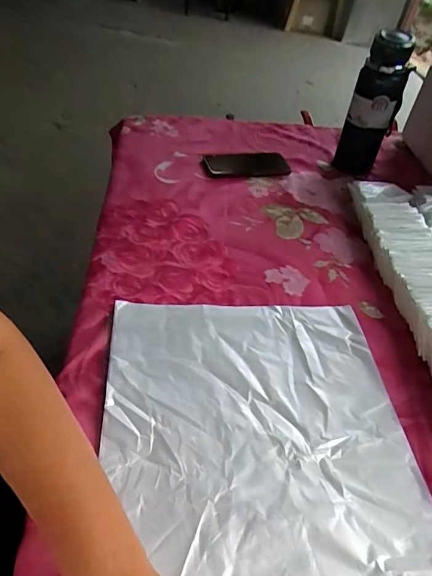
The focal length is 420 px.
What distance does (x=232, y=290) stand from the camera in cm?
57.2

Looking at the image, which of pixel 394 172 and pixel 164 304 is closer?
pixel 164 304

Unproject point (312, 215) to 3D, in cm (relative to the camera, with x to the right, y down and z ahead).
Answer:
(16.2, -12.2, 70.2)

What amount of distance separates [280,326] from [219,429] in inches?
6.43

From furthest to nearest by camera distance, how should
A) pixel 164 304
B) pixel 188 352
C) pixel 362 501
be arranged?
pixel 164 304 > pixel 188 352 > pixel 362 501

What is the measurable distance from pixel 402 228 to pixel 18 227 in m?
1.58

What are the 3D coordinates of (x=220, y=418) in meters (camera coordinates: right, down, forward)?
(0.004, 0.134, 0.428)

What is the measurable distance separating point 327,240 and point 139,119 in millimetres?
461

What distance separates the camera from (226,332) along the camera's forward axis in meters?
0.51

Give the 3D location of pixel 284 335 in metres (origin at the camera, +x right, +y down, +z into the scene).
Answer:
(0.085, 0.059, 0.519)

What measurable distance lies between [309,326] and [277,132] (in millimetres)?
506

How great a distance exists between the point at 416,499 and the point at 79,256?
5.348ft

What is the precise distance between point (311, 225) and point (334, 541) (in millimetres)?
461

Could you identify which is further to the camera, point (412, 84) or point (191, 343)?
point (412, 84)

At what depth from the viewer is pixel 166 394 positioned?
0.44 metres

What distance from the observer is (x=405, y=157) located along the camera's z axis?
891mm

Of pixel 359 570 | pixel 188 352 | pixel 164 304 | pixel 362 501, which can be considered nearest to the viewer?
pixel 359 570

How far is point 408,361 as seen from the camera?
512 millimetres

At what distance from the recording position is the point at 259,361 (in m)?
0.49

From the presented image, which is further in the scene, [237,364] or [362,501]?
[237,364]

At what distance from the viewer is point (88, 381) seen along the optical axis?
45.3 centimetres

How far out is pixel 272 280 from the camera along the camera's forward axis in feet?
1.92

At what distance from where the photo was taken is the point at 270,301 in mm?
564
